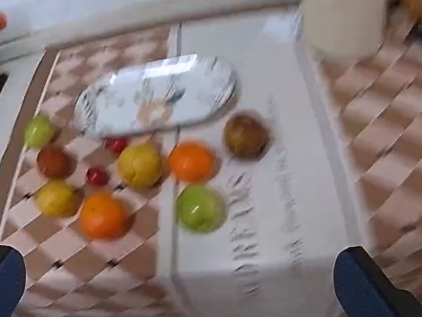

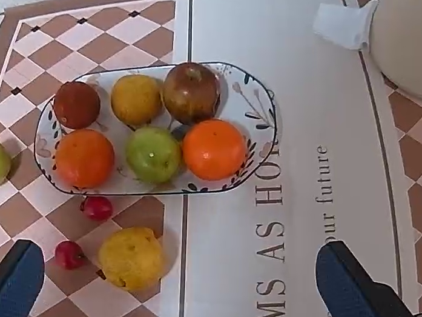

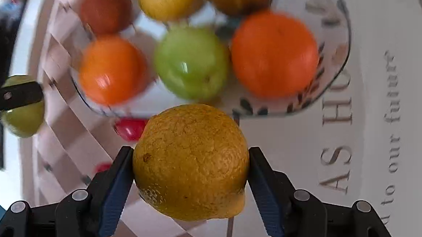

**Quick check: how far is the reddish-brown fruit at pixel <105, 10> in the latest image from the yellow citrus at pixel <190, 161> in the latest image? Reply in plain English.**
Taking depth into account, the reddish-brown fruit at pixel <105, 10> in the latest image and the yellow citrus at pixel <190, 161> in the latest image are 0.168 meters apart.

